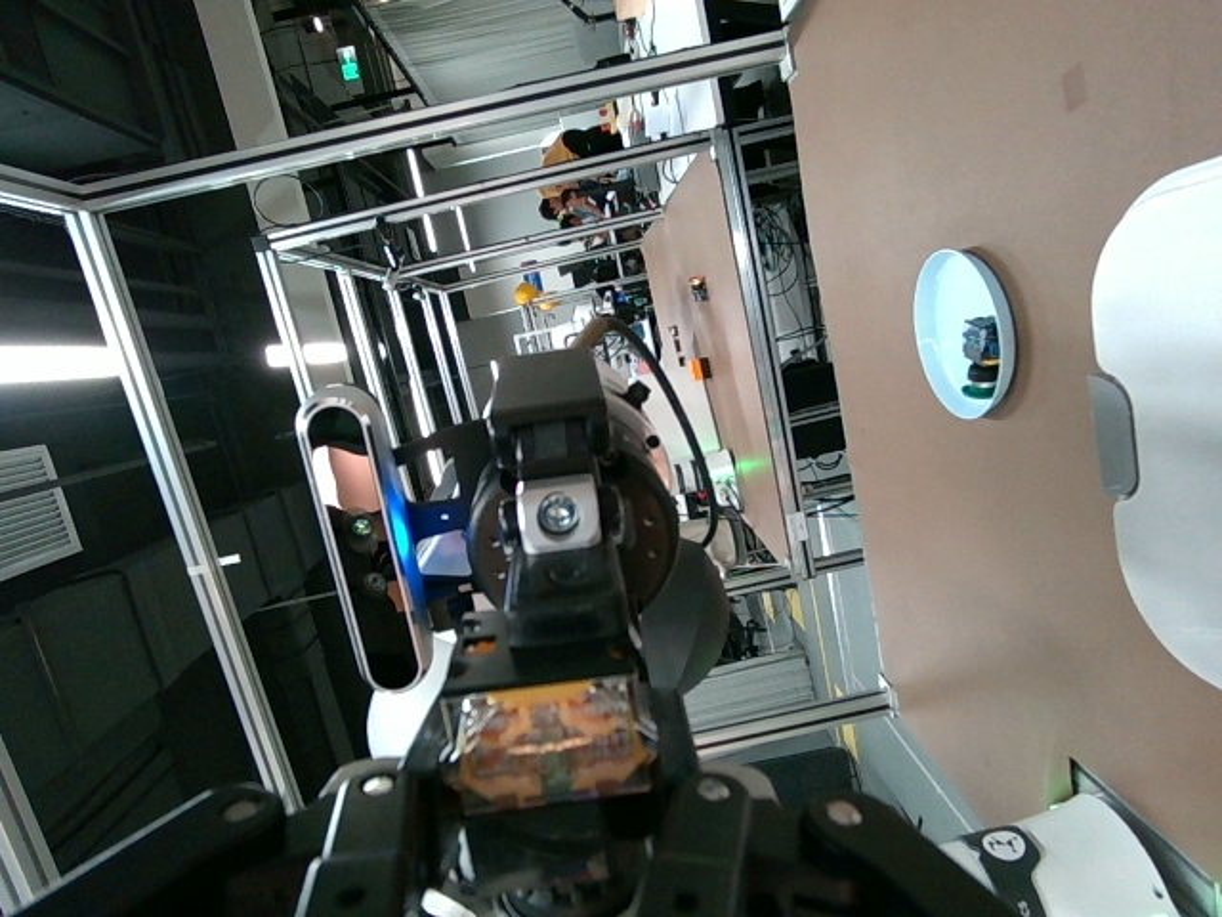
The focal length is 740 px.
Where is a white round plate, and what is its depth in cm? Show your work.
Location: (957, 285)
Opposite edges: (953, 251), (977, 417)
Apparent size = sqrt((977 - 953)^2 + (417 - 251)^2) = 168 px
Real size ≈ 17.8 cm
Depth = focal length * real size / apparent size = 740 * 17.8 / 168 = 78.4 cm
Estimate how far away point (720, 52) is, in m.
1.172
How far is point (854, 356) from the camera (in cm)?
118.0
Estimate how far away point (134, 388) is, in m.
1.210
